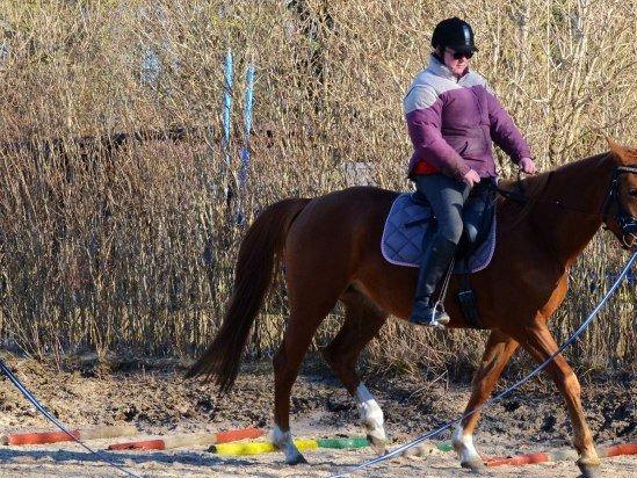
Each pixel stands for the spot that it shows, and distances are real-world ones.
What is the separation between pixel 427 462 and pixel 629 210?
2759 mm

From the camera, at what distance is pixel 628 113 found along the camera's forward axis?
74.7ft

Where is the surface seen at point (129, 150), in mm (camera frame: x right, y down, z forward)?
(-1710, -803, 23166)

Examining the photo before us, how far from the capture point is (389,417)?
1911 cm

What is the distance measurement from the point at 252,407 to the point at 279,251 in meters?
2.94

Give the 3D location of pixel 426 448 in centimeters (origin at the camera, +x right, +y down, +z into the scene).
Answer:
(70, 135, 1658)

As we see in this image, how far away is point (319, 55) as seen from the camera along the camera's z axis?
2305cm

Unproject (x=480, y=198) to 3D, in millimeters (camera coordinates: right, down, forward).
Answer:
(953, -235, 15098)

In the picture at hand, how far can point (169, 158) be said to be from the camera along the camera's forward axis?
22988 mm

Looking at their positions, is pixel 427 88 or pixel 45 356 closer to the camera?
pixel 427 88

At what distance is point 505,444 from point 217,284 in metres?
5.33

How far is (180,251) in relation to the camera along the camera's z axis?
2280 cm

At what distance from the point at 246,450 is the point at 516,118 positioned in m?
5.53

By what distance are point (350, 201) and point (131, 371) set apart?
21.4ft

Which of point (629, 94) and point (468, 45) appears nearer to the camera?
point (468, 45)

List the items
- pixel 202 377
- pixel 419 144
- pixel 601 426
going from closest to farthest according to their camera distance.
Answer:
pixel 419 144 → pixel 601 426 → pixel 202 377

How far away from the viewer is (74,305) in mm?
23545

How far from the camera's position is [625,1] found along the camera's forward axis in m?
21.6

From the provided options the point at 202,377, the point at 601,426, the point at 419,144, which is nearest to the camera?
the point at 419,144

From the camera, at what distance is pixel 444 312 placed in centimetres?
1541

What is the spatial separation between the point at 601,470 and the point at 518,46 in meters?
6.72

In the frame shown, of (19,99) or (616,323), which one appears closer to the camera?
(616,323)

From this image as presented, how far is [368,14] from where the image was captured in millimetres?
22550
